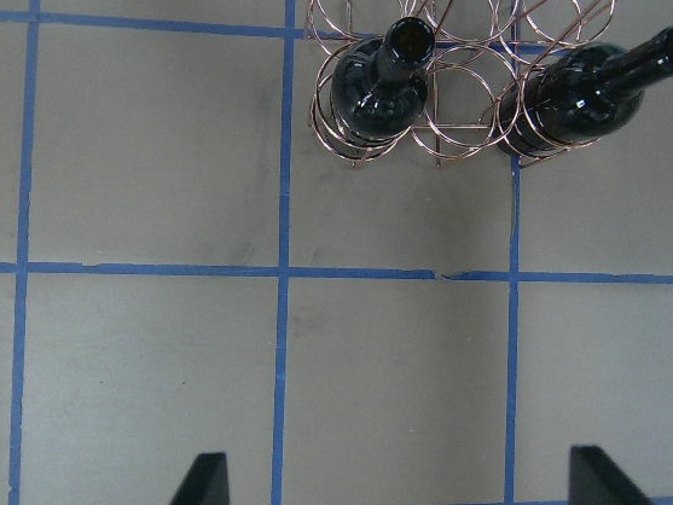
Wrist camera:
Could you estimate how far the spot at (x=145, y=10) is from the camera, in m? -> Depth: 0.545 metres.
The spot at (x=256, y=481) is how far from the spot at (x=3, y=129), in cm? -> ~41.3 centimetres
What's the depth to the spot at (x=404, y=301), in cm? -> Looks like 56.2 centimetres.
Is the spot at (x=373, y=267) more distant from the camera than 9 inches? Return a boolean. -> true
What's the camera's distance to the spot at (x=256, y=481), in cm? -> That's 54.8 centimetres.
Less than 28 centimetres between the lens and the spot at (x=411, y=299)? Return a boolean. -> false
